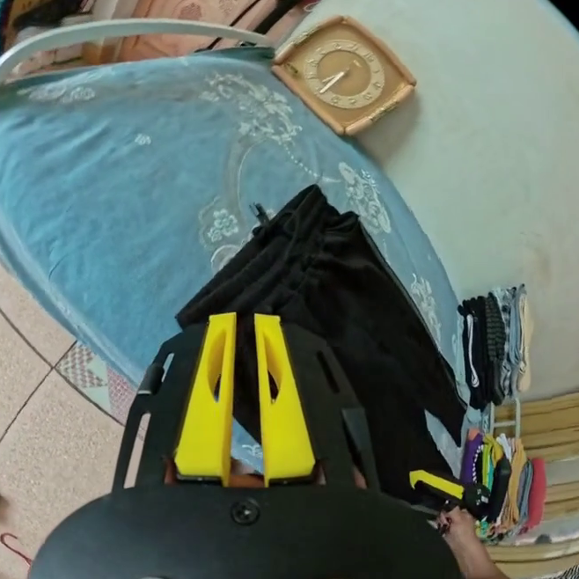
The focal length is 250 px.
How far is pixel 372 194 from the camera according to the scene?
80.5 centimetres

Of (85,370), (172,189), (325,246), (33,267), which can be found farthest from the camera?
(85,370)

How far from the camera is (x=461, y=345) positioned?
3.285 ft

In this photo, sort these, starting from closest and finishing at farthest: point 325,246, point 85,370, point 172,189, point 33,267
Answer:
point 33,267
point 172,189
point 325,246
point 85,370

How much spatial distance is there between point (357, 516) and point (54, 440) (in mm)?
925

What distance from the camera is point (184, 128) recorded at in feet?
1.224

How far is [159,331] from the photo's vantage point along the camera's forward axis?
24.7cm

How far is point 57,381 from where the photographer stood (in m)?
0.510

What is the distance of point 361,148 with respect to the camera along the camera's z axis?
0.932 metres

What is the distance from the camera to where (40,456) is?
0.377 metres

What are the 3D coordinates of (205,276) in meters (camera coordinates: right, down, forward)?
(-0.106, -0.018, 0.303)

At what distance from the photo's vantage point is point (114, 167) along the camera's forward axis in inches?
10.42

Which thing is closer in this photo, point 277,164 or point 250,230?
point 250,230

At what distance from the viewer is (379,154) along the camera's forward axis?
0.976 metres

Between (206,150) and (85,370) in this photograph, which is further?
(85,370)

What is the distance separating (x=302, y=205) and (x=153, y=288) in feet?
0.939

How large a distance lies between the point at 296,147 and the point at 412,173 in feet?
2.121

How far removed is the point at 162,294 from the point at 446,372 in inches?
36.10

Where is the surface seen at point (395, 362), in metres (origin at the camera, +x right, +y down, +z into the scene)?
(0.236, 0.151, 0.505)

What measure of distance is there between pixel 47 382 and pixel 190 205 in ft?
2.450

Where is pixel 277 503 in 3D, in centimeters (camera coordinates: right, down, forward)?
(-0.1, 4.9, 4.3)

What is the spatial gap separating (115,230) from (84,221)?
0.041 meters

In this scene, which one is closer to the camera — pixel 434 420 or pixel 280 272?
pixel 280 272
